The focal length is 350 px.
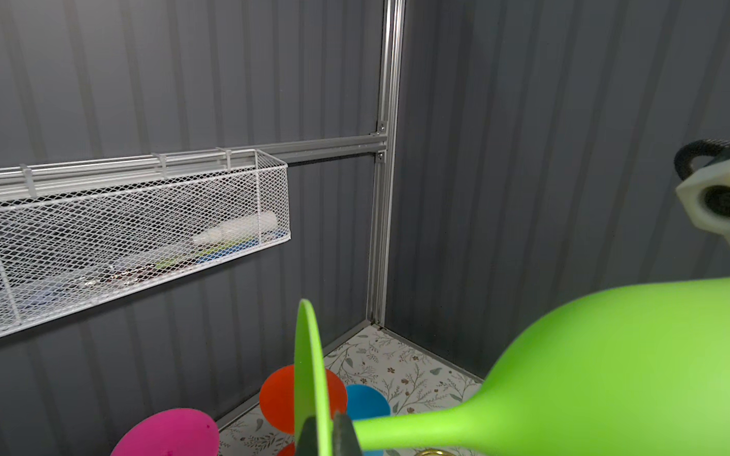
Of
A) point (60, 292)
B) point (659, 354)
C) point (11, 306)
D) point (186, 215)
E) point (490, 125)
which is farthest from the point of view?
point (490, 125)

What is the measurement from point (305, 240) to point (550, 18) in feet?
1.84

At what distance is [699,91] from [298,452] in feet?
2.26

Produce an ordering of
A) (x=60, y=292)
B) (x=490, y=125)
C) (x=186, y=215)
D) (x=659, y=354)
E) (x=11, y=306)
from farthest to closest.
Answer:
(x=490, y=125), (x=186, y=215), (x=60, y=292), (x=11, y=306), (x=659, y=354)

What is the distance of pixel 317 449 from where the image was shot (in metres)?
0.08

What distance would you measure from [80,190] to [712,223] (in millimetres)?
555

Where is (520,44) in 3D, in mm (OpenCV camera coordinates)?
(265, -299, 652)

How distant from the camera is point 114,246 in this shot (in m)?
0.35

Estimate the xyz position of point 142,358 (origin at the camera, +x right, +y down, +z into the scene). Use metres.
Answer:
(-0.348, 0.190, 0.499)

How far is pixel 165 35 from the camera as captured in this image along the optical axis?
1.419 feet

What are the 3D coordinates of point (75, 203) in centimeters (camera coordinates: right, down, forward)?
(-27.2, -2.2, 29.6)

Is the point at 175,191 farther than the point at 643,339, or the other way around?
the point at 175,191

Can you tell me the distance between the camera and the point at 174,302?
1.714 ft

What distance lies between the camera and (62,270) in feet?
1.00

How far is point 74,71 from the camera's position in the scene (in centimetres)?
36.4

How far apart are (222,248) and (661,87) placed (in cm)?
65.9

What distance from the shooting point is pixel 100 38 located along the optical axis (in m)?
0.38

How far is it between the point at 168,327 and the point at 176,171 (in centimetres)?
23.9

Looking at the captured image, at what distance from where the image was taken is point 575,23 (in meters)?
0.60

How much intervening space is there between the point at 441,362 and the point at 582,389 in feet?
2.47

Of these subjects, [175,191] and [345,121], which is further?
[345,121]

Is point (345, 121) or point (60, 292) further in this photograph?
point (345, 121)

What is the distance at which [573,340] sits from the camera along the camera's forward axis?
0.12 m
